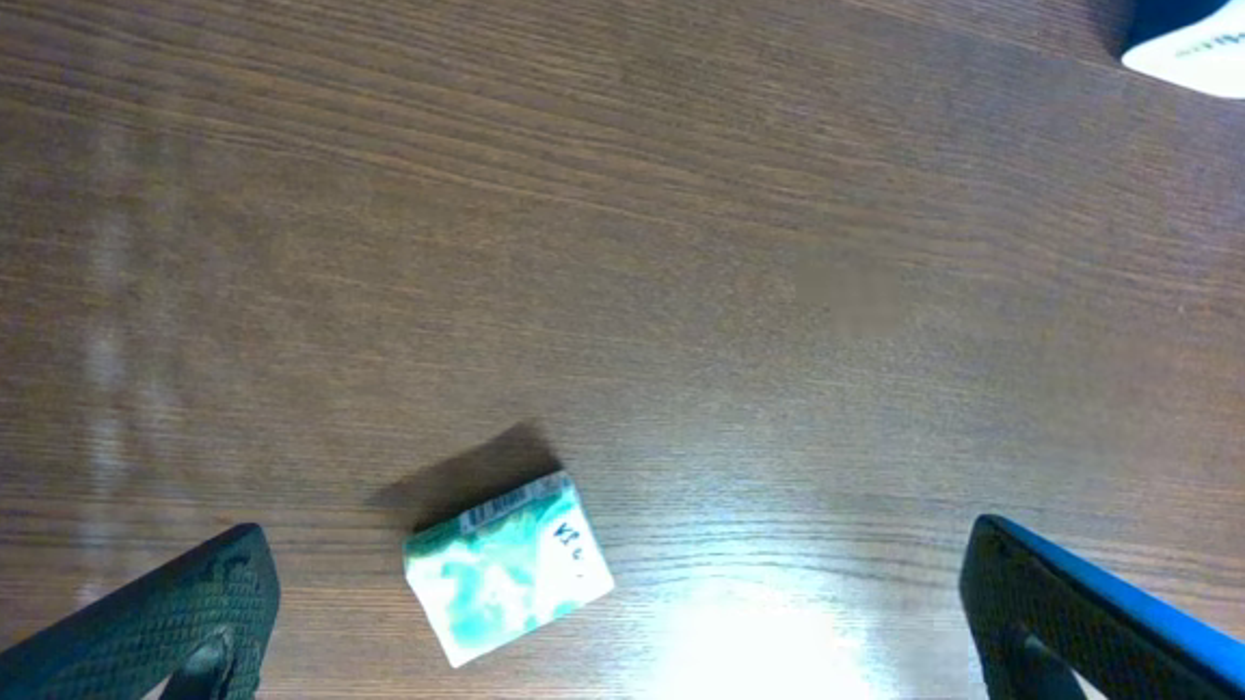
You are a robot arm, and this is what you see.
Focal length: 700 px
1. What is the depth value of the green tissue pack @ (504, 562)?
28.2 cm.
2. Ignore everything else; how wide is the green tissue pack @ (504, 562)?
7.2 cm.
